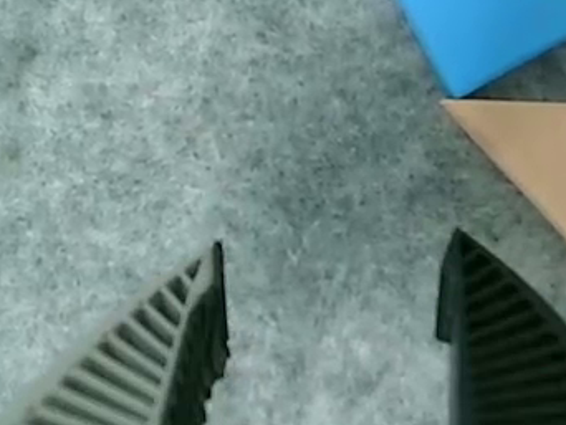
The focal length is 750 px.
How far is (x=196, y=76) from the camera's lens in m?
0.148

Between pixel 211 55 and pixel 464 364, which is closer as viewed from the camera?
pixel 464 364

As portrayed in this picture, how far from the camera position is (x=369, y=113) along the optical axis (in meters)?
0.146

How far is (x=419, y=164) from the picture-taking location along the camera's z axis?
0.479 ft

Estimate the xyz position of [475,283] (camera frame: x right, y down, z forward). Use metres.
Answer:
(0.029, 0.011, 0.111)

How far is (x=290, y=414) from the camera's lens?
0.153 meters

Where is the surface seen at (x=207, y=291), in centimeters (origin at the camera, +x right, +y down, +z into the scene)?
(-1.1, 1.2, 11.3)

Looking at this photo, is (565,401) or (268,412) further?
(268,412)

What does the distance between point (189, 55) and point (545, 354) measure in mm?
88

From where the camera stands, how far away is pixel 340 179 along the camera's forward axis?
0.484ft

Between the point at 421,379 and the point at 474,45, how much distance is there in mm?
66

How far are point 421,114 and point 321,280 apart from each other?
38 mm

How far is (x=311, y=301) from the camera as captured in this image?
15.0cm

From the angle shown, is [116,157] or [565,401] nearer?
[565,401]

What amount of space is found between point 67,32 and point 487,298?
0.317 feet

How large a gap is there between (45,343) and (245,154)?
5.6cm

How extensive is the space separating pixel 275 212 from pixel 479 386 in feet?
0.217

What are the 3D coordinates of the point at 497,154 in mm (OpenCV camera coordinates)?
(40, -11, 137)

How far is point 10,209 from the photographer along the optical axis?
0.502ft

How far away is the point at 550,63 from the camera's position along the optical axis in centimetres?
14.2

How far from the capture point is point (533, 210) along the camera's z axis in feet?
0.476
